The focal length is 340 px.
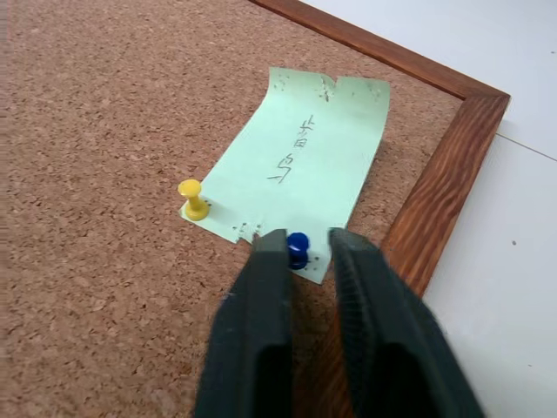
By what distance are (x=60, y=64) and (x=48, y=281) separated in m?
0.100

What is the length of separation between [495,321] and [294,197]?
0.078m

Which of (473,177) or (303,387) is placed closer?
(303,387)

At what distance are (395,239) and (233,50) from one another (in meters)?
0.115

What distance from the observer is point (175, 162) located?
120 mm

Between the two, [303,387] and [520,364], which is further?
[520,364]

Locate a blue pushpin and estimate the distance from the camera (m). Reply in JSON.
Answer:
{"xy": [298, 247], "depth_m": 0.098}

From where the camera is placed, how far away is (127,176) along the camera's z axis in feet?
0.377

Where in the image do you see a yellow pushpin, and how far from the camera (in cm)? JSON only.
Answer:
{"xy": [192, 198], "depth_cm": 10.2}

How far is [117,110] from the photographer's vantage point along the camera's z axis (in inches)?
5.18

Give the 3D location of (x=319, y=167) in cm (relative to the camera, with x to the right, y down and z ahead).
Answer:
(1.7, -1.5, 12.5)

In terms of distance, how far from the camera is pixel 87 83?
138 mm

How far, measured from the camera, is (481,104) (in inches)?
6.14

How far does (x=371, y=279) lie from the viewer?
0.071 metres

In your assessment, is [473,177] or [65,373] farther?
[473,177]

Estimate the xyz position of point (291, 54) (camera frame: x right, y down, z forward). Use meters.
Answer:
(0.009, -0.075, 0.166)

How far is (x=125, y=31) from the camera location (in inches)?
6.34

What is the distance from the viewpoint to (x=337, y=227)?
111 millimetres

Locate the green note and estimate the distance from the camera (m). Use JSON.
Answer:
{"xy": [299, 165], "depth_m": 0.125}

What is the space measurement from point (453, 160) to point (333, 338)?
0.285 feet
